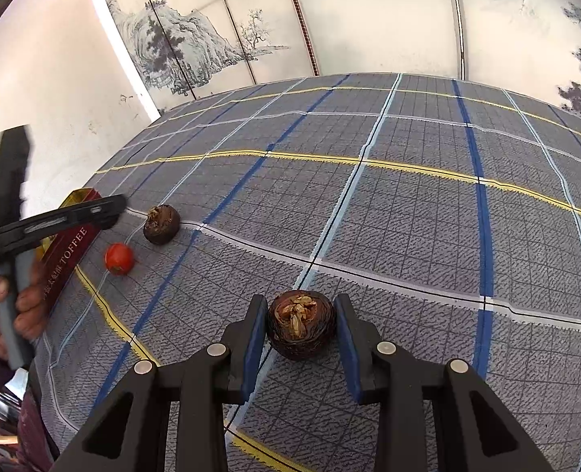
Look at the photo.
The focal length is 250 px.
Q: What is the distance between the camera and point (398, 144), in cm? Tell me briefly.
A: About 21.0 cm.
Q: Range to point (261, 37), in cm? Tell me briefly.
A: Around 78.9 cm.
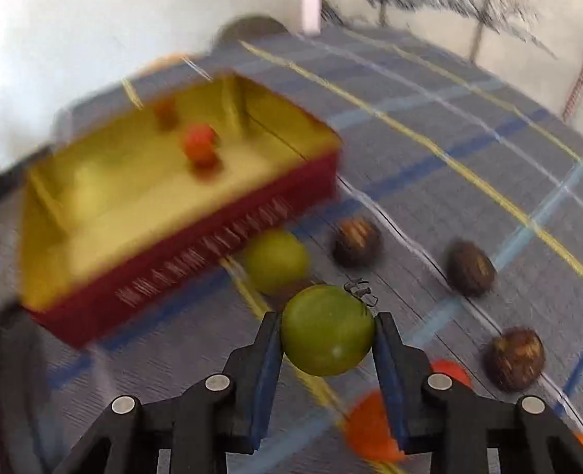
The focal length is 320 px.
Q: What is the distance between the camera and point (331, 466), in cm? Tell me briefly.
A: About 12.8 cm.
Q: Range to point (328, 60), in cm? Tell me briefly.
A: Around 44.3 cm.
